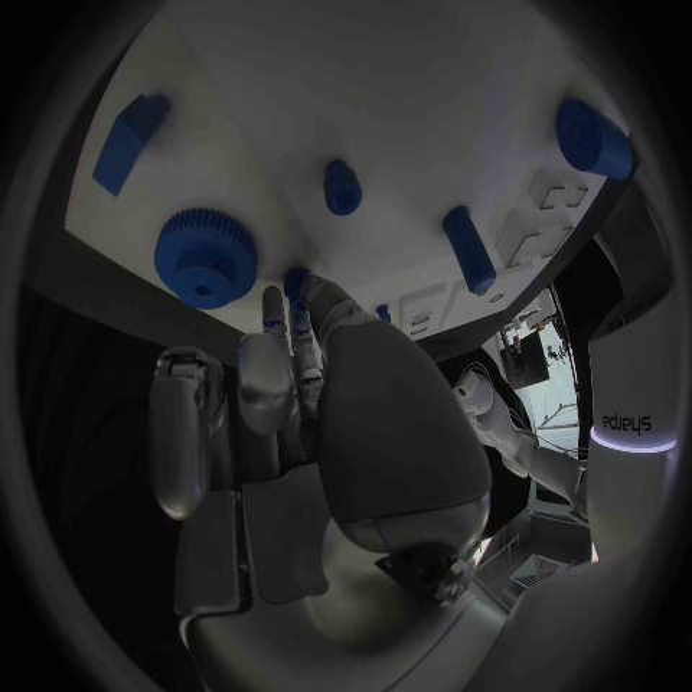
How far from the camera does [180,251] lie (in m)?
0.074

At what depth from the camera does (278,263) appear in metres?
0.119

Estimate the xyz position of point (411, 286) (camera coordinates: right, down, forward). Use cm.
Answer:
(6.9, -4.6, 17.7)

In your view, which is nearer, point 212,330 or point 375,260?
point 375,260

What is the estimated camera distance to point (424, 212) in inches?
3.38

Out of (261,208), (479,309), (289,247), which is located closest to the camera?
(261,208)

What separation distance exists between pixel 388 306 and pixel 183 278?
0.183m

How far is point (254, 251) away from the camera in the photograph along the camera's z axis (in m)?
0.101

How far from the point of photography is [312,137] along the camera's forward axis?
0.051 metres

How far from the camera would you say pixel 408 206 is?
8.3 centimetres

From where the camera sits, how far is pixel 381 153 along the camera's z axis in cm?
5.9

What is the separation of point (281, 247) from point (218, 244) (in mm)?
39

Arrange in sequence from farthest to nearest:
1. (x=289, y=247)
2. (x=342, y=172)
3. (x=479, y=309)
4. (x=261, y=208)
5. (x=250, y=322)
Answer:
(x=479, y=309) > (x=250, y=322) > (x=289, y=247) > (x=261, y=208) > (x=342, y=172)

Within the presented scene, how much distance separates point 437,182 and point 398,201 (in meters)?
0.020

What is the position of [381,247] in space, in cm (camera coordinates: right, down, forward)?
(2.4, -4.5, 10.5)

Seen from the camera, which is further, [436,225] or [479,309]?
[479,309]

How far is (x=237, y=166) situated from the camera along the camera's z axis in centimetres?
6.2

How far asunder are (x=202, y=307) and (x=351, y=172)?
10.7 cm

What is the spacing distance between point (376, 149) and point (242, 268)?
0.276 feet

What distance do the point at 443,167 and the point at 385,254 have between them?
0.053 m

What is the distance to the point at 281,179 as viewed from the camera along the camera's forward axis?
6.1 centimetres

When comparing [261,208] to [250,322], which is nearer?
[261,208]

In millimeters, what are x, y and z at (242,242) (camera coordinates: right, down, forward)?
(-50, -42, 88)
